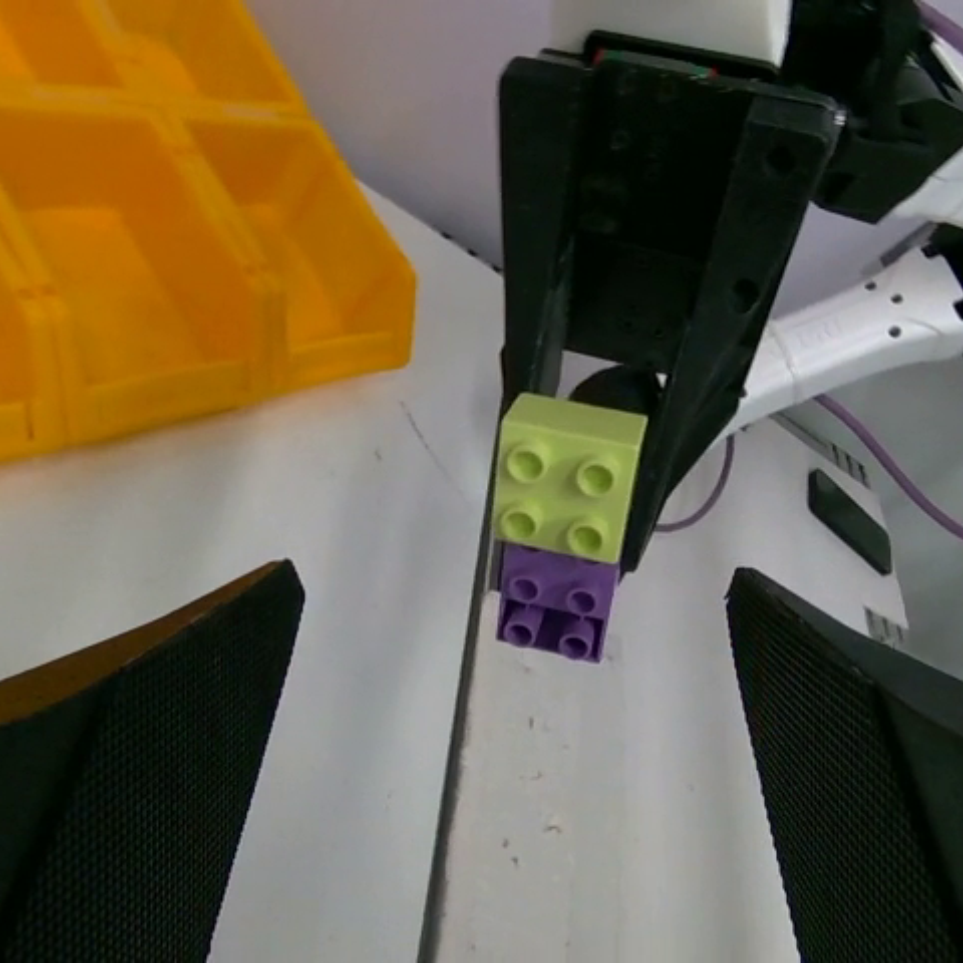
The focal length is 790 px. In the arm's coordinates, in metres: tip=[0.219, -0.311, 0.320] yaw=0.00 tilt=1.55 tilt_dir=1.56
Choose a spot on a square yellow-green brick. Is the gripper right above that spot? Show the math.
Square yellow-green brick: pixel (568, 452)
Where the gripper would land: (117, 869)
Gap right in the image ≈ 0.011 m
Gap up in the image ≈ 0.035 m
Image right, in the arm's axes = (cos(yaw), sin(yaw)) = (cos(0.00), sin(0.00)) = (1.000, 0.000)
Image up, in the arm's axes = (-sin(yaw), cos(yaw)) = (0.000, 1.000)
Move = gap right × image right + gap up × image up = 0.011 × (1.000, 0.000) + 0.035 × (0.000, 1.000) = (0.011, 0.035) m
Goal = tip + move = (0.219, -0.311) + (0.011, 0.035) = (0.230, -0.276) m
Distance to move = √(0.011² + 0.035²) = 0.037 m
Lined up (within 0.02 m)? 0.037 ≥ 0.02, so no
